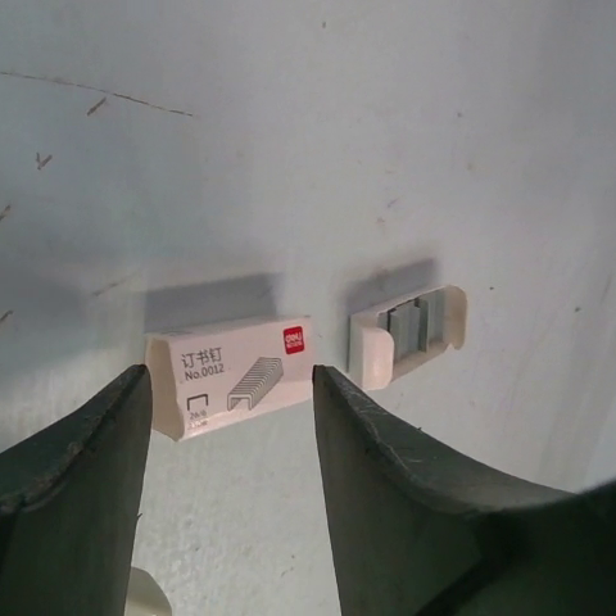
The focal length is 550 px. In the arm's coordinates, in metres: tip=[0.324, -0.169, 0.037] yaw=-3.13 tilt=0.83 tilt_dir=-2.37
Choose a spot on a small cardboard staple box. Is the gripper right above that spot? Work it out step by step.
Small cardboard staple box: at (231, 368)
Where the gripper would land: (204, 360)
Offset right in the image ≈ 0.008 m
Offset up in the image ≈ -0.005 m
Image right, in the arm's axes = (cos(yaw), sin(yaw)) = (cos(-3.13), sin(-3.13)) = (-1.000, -0.012)
Image up, in the arm's axes = (-sin(yaw), cos(yaw)) = (0.012, -1.000)
Move = offset right × image right + offset up × image up = 0.008 × (-1.000, -0.012) + (-0.005) × (0.012, -1.000) = (-0.008, 0.005) m
Goal = tip + move = (0.324, -0.169) + (-0.008, 0.005) = (0.316, -0.164) m
Length of the move = √((-0.008)² + 0.005²) = 0.009 m
Lined up (within 0.02 m)? 0.009 < 0.02, so yes
